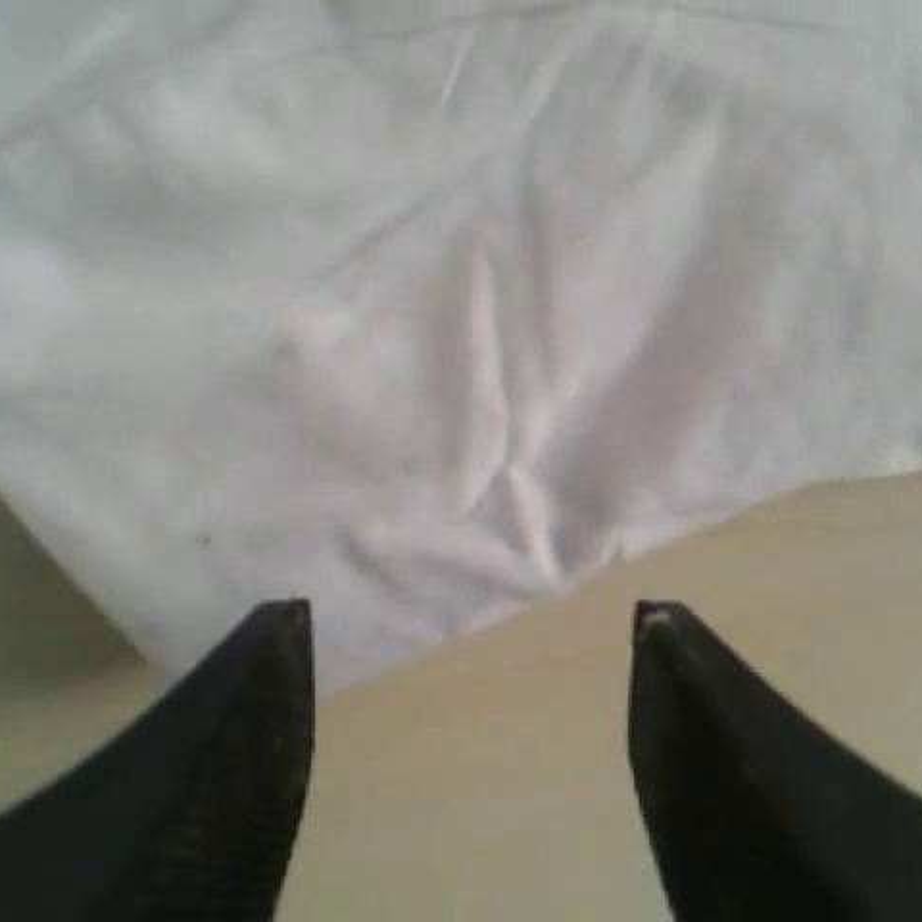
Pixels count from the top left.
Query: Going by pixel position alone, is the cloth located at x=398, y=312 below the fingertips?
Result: no
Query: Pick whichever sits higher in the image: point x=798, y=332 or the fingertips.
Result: point x=798, y=332
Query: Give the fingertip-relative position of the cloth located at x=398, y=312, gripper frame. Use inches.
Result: 0.5 inches left; 1.3 inches up; 2.2 inches forward
